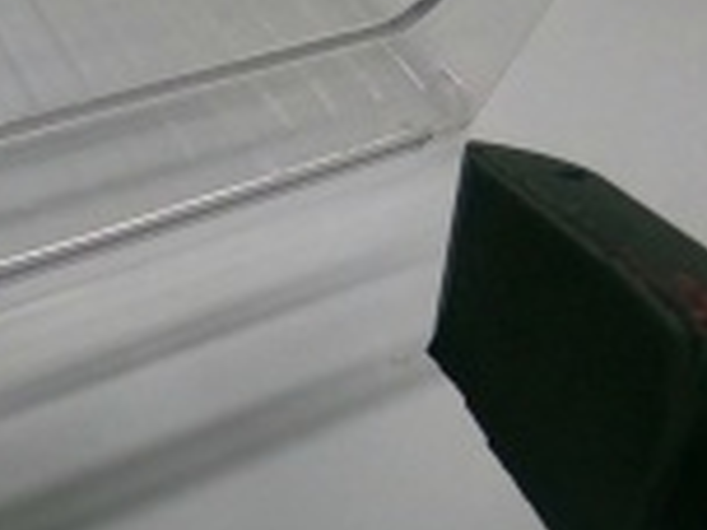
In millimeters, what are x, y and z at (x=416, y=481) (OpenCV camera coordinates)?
(9, 33, 160)

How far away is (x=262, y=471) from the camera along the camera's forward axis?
0.151m

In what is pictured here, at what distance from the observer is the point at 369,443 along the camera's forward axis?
161mm

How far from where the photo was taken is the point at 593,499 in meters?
0.094

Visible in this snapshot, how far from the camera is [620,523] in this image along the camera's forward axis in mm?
91

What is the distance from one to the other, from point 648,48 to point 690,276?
16.2 cm

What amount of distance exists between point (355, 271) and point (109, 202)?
44 mm

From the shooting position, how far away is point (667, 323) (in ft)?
0.278

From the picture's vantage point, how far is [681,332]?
0.275ft

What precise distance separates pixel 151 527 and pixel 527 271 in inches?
2.75

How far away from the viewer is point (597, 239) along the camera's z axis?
9.3 cm

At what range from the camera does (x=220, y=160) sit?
0.181 metres

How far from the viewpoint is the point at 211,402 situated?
0.155 meters

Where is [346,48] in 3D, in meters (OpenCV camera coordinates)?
(-0.002, -0.035, 0.167)

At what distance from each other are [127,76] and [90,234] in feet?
0.121

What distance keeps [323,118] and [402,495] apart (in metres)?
0.073

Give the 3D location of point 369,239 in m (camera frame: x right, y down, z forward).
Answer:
(0.002, -0.004, 0.184)

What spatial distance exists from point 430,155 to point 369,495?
0.234 ft
